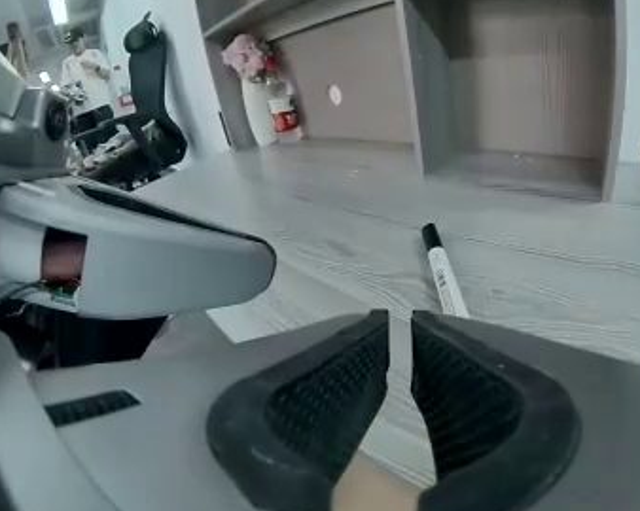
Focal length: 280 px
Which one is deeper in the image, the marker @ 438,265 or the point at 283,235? the point at 283,235
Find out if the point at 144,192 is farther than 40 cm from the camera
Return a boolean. true
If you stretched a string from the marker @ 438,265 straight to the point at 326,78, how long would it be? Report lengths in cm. roughly 55.1 cm
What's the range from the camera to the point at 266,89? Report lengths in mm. roughly 675 mm
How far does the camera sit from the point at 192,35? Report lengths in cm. roughly 98.3 cm
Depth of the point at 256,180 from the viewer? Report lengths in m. roughly 0.550 m
